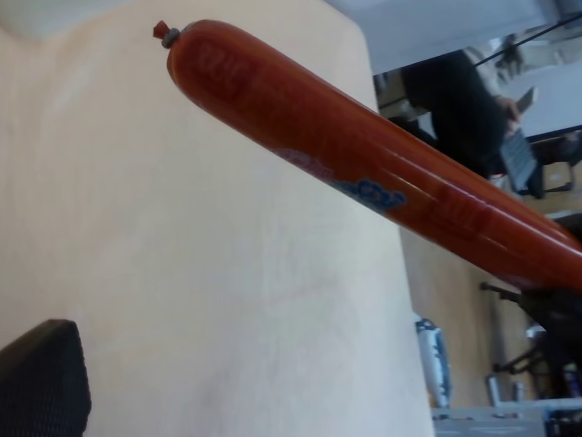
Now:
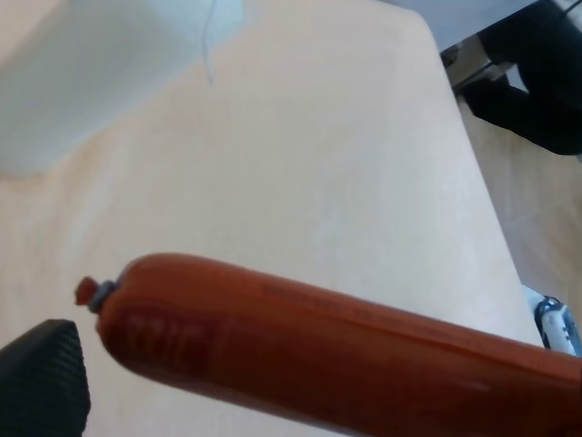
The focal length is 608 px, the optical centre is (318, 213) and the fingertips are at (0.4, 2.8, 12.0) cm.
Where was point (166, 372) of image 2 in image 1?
[212, 96]
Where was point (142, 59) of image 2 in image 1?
out of view
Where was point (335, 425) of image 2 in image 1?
[310, 158]
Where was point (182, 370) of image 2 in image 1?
[227, 92]
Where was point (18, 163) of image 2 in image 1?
[24, 23]
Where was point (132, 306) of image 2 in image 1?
[205, 37]
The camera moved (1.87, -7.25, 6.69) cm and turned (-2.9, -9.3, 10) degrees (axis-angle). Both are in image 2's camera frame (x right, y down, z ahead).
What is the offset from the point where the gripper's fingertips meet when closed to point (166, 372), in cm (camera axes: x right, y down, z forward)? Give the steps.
Match in image 1: (212, 96)
Lens distortion: small
Corrected for the turn = (212, 96) rotated by (2.9, 9.3, -10) degrees = (290, 78)
Shift in y = 78 − 372 = -294 px
Pixels from centre = 78 − 213 = -135 px
Depth = (focal length × move down − pixels from centre × move ahead) ÷ shift = (608 × (-7.25) − (-135) × 6.69) ÷ (-294) = (-4408 − (-903.15)) ÷ (-294) = -3504.85 ÷ (-294) = 11.9 cm
Right of the camera = (x − centre x) × depth ÷ focal length = (166 − 318) × 11.9 ÷ 608 = -3.0 cm
Down from the camera = (y − centre y) × depth ÷ focal length = (372 − 213) × 11.9 ÷ 608 = 3.1 cm
Offset = (right, down, depth) − fingertips = (-3.0, 3.1, 11.9) − (0.4, 2.8, 12.0) = (-3.4, 0.3, -0.1) cm
Between the fingers? maybe
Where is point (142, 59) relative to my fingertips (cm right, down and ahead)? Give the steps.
Match in image 1: out of view, so can't triangulate
Depth by eye ≈ 21.6 cm
Right of the camera = (x − centre x) × depth ÷ focal length = (142 − 318) × 21.6 ÷ 608 = -6.3 cm
Down from the camera = (y − centre y) × depth ÷ focal length = (59 − 213) × 21.6 ÷ 608 = -5.5 cm
Offset = (right, down, depth) − fingertips = (-6.3, -5.5, 21.6) − (0.4, 2.8, 12.0) = (-6.7, -8.3, 9.6) cm
Between the fingers? no
